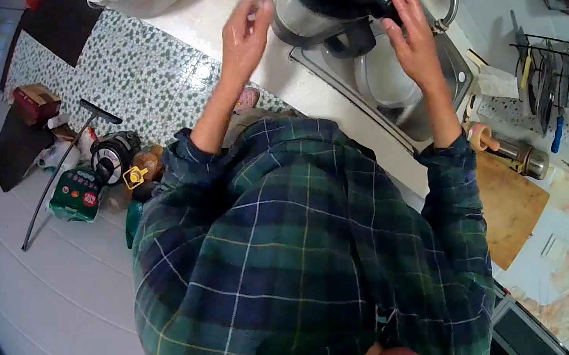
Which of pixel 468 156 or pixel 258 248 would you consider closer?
pixel 258 248

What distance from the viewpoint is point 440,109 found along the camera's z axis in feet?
0.878

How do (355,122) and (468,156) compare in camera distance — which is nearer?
(468,156)

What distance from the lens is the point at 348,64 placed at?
2.315ft

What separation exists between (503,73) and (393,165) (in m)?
0.453

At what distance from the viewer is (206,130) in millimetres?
311

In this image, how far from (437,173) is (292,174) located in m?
0.241

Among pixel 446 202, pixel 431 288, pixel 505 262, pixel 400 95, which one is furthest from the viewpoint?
pixel 400 95

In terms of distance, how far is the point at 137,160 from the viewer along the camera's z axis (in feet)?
3.490

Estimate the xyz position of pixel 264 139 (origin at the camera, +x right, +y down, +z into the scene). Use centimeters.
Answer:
(-3.8, -7.1, 43.7)

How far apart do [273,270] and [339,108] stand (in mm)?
487

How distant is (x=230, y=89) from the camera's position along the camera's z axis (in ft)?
0.938

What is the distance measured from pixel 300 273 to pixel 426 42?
308 millimetres

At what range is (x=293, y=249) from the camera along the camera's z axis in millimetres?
210

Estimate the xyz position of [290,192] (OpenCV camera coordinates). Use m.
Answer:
(0.006, 0.016, 0.256)

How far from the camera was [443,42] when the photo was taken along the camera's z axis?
1.781 ft

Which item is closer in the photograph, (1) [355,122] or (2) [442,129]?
(2) [442,129]

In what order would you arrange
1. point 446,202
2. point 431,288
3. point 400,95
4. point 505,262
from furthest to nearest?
point 400,95 > point 505,262 > point 446,202 > point 431,288

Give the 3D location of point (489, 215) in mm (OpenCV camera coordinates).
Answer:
(642, 130, 532)

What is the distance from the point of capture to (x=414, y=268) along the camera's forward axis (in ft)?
0.680

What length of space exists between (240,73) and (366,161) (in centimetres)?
22.4

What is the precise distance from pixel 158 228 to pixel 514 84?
817 millimetres

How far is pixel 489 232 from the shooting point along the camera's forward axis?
1.692ft
